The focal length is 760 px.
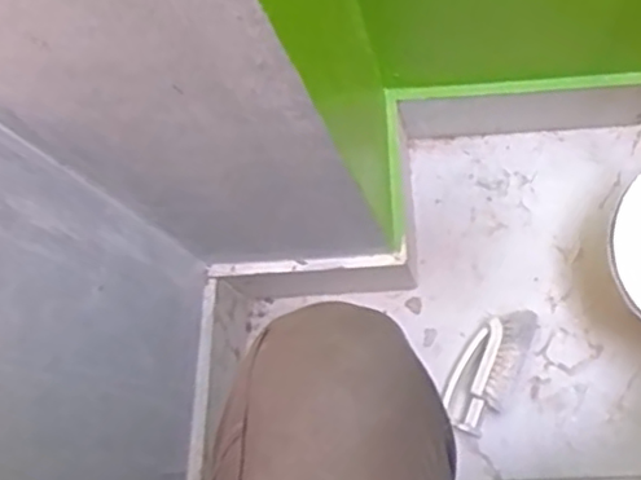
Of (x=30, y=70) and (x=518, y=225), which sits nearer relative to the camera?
(x=30, y=70)

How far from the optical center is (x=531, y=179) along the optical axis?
768 mm

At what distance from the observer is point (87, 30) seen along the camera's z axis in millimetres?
353

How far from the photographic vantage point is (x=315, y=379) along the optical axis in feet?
1.37

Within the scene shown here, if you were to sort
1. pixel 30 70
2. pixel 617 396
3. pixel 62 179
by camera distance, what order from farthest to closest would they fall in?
pixel 617 396 → pixel 62 179 → pixel 30 70

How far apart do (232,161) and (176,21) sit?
155 mm

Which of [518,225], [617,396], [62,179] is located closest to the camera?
[62,179]

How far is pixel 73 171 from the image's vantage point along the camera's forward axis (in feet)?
1.65

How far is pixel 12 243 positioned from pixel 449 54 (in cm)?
41.1

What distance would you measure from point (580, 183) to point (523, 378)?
0.21 meters

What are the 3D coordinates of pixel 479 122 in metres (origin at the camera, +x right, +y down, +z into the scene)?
(0.168, -0.123, 0.775)

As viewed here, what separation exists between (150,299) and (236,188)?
0.13m

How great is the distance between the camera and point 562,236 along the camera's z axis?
29.36 inches

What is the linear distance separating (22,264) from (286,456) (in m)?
0.18

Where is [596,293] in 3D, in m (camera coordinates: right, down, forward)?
(0.274, 0.053, 0.718)

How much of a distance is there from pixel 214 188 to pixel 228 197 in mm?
20

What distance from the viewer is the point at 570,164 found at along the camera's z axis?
0.76 meters

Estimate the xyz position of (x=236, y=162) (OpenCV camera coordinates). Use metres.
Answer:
(-0.048, -0.049, 0.493)

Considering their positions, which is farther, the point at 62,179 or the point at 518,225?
the point at 518,225

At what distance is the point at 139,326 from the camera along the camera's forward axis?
1.972 ft

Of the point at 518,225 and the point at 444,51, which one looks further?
the point at 518,225

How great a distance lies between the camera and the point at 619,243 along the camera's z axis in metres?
0.59

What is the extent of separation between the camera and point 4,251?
1.450ft
